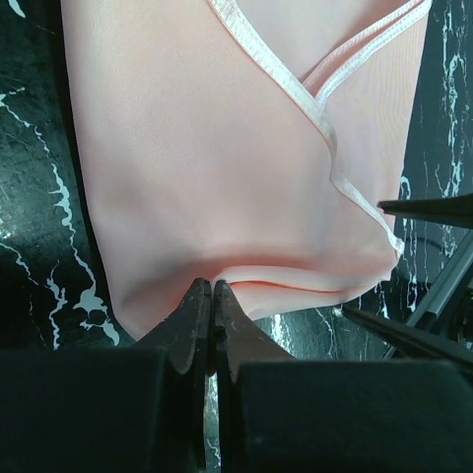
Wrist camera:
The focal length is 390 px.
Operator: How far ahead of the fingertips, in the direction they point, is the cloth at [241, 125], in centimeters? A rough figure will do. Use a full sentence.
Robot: To be level with the cloth at [241, 125], the gripper must still advance 7cm.
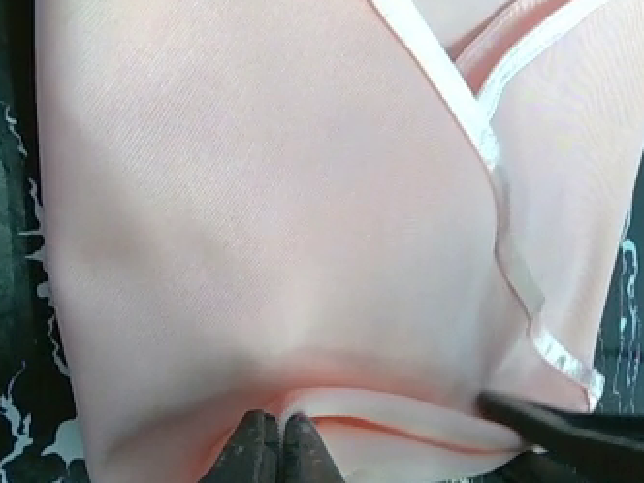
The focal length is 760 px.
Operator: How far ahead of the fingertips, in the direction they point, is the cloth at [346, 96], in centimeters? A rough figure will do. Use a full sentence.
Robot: To be level with the cloth at [346, 96], the gripper must still advance 7cm.
